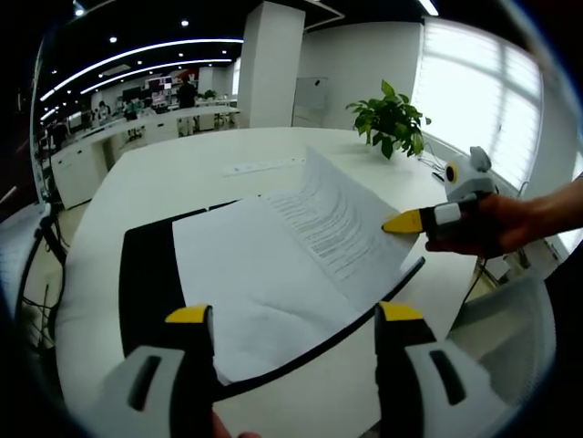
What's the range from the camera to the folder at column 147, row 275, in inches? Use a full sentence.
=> The estimated depth of the folder at column 147, row 275 from the camera is 8.4 inches.
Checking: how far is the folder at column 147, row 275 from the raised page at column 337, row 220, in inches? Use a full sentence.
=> The Euclidean distance from the folder at column 147, row 275 to the raised page at column 337, row 220 measures 13.1 inches.
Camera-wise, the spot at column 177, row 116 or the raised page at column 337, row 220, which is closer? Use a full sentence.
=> Between the spot at column 177, row 116 and the raised page at column 337, row 220, the lens is nearest to the raised page at column 337, row 220.
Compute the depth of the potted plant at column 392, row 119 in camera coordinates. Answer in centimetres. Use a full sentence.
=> From where the picture was taken, the potted plant at column 392, row 119 is about 69.8 centimetres away.
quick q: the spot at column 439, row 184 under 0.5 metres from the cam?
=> nope
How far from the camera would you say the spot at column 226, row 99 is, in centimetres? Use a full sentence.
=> From the lens, the spot at column 226, row 99 is about 452.5 centimetres away.
